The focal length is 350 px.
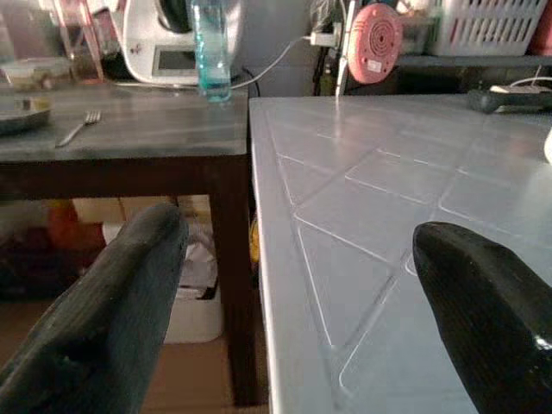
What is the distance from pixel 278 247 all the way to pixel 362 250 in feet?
0.217

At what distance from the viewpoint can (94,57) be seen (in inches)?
36.40

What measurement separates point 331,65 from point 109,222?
2.616ft

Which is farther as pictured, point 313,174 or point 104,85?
point 104,85

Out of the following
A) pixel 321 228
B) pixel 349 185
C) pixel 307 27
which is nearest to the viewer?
pixel 321 228

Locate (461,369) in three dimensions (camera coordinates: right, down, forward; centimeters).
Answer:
(4.1, 3.6, 7.7)

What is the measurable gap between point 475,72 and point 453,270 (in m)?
1.102

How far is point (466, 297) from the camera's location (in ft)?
0.251

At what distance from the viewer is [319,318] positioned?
0.689ft

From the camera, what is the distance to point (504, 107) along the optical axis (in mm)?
656

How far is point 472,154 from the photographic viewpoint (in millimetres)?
466

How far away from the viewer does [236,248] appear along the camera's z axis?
0.629 metres

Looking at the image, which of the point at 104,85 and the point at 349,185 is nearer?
the point at 349,185

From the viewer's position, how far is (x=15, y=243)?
44.97 inches

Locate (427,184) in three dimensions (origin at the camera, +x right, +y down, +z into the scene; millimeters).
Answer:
(163, -25, 382)

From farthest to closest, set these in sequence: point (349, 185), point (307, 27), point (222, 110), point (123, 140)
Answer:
point (307, 27) > point (222, 110) > point (123, 140) > point (349, 185)

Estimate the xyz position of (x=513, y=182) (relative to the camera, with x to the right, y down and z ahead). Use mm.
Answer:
(263, -27, 388)

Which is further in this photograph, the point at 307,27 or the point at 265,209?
the point at 307,27

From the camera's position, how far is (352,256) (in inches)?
10.49

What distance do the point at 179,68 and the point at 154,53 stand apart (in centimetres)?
7.6

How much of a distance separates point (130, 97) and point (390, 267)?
0.727 meters

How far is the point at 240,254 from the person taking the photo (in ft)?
2.088

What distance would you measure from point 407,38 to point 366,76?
6.33 inches
